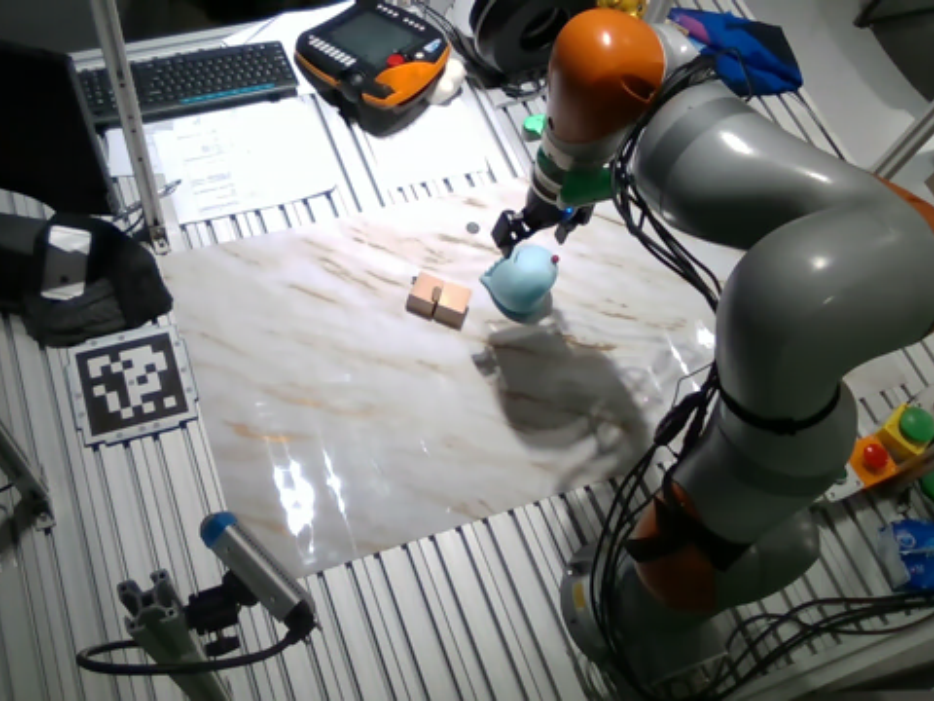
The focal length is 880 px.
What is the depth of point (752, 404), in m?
0.794
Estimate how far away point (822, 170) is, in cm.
79.9
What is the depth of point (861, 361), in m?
0.734
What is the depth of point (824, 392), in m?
0.759
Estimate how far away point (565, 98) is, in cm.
100.9
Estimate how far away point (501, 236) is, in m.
1.263
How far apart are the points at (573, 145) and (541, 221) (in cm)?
19.6
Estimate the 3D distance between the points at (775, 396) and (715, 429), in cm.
13.8
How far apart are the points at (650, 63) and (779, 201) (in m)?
0.242
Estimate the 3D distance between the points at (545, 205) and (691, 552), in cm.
50.2
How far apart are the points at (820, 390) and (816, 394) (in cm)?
0.5
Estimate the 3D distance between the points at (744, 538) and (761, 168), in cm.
37.0
